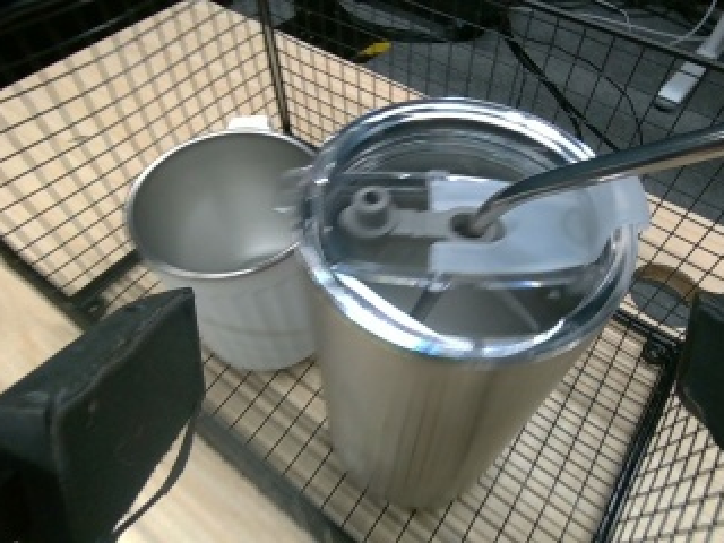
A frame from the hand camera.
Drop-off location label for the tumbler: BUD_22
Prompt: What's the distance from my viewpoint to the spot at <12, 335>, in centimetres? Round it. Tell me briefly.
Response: Maybe 31 centimeters.

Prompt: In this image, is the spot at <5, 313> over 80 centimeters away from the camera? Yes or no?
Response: no

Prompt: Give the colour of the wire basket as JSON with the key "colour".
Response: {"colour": "black"}

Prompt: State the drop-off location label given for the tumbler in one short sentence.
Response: The tumbler's drop-off location label is BUD_22.

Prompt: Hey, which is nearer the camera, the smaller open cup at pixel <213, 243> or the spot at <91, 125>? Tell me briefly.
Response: Looks like the smaller open cup at pixel <213, 243>.

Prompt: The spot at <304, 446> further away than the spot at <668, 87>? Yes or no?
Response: no

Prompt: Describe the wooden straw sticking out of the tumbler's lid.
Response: The straw is metal, not wooden.

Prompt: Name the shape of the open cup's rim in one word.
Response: Round

